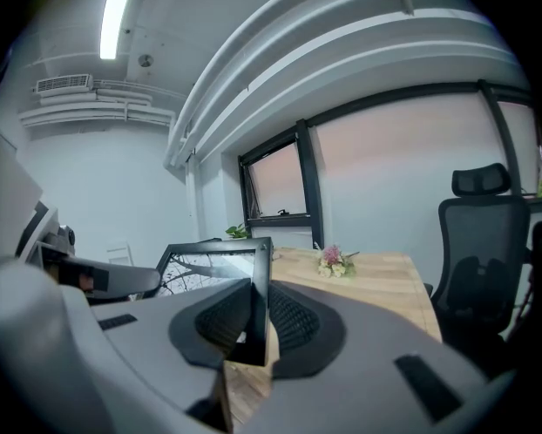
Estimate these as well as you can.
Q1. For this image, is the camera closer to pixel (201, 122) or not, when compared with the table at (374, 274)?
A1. nope

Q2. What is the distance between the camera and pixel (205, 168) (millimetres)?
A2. 1739 mm.

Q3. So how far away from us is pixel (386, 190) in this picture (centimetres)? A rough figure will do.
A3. I'd say 76 cm.

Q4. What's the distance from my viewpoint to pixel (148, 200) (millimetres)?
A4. That's 1515 mm.

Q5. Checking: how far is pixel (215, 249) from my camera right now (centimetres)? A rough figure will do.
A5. Maybe 13 cm.

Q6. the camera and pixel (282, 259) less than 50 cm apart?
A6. nope

